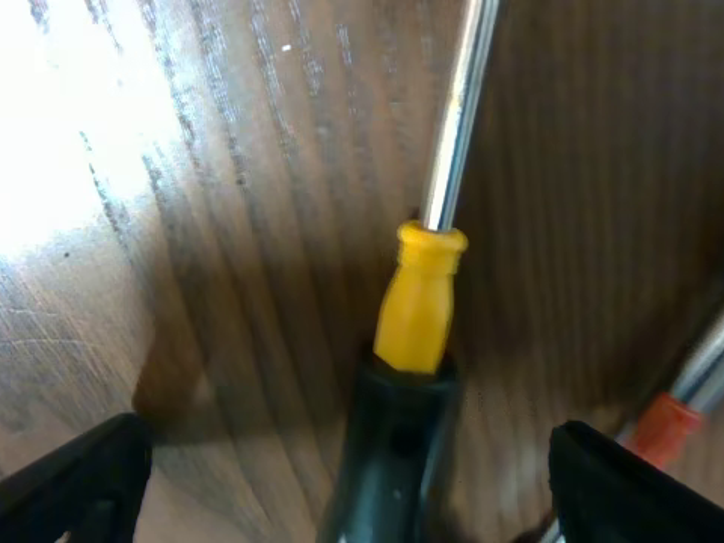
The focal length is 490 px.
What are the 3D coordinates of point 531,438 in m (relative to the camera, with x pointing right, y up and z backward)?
(0.038, -0.037, -0.110)

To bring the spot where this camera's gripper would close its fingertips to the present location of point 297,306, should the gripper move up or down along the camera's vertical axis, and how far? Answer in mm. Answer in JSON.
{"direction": "up", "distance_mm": 27}

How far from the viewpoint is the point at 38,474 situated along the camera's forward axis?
0.066 meters

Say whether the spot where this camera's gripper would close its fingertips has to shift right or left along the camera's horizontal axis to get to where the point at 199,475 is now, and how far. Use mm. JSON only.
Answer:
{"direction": "left", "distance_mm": 32}

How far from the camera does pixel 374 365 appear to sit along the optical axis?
0.091 metres

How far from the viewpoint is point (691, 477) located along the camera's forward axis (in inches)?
4.79

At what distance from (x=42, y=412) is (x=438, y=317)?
78 mm

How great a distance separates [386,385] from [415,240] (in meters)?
0.027

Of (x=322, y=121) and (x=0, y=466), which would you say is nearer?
(x=322, y=121)

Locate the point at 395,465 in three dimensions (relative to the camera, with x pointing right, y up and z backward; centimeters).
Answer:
(0.6, -3.7, -9.4)

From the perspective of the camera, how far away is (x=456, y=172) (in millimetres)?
82

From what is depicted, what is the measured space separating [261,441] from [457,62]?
81 mm

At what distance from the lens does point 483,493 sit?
116mm

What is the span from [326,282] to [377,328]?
1.4 centimetres

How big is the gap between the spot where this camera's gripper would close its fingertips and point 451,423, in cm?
2.4

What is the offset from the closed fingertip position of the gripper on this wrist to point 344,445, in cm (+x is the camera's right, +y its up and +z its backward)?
(-0.1, -0.2, -0.7)

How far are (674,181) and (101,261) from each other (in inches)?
3.97

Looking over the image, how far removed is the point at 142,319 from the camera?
0.087 m

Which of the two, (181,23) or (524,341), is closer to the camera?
(181,23)

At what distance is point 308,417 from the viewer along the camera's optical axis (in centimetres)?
10.1

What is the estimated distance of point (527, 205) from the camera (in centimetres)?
8.6

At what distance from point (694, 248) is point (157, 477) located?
11.8 centimetres

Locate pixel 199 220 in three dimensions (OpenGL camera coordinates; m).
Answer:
(-0.027, 0.008, -0.081)

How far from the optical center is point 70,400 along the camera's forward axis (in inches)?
3.65
